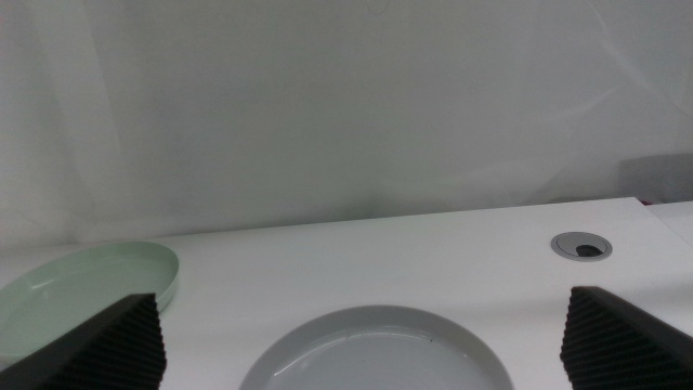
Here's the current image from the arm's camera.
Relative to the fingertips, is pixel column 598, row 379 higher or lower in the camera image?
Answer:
Lower.
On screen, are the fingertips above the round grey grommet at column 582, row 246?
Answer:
No.
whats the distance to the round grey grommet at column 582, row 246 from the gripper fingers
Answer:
44.8 centimetres.
